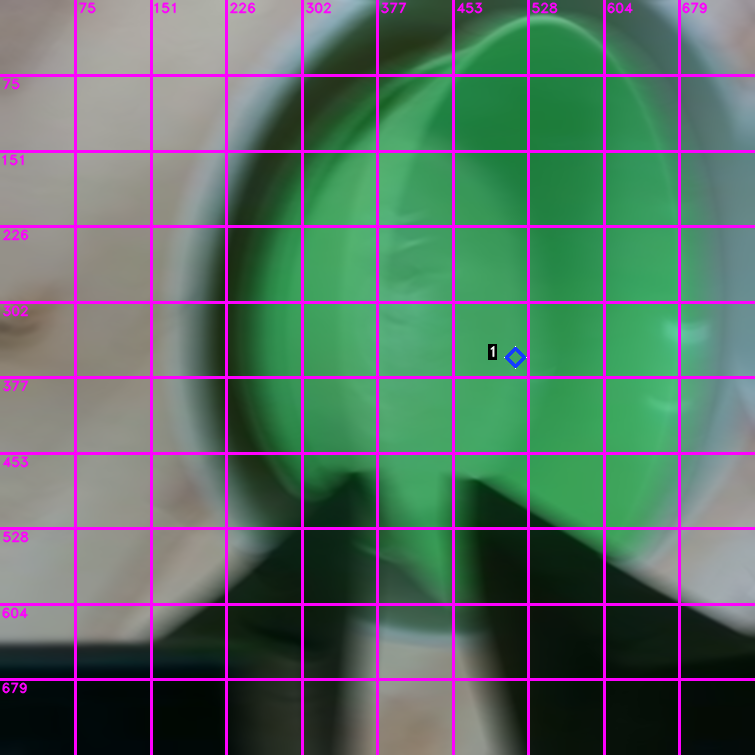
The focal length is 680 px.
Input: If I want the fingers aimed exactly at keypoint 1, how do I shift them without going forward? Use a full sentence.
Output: You point straight at keypoint 1 after moving 32 mm to the right and 2 mm up.
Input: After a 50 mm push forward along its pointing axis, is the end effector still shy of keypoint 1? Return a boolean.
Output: True
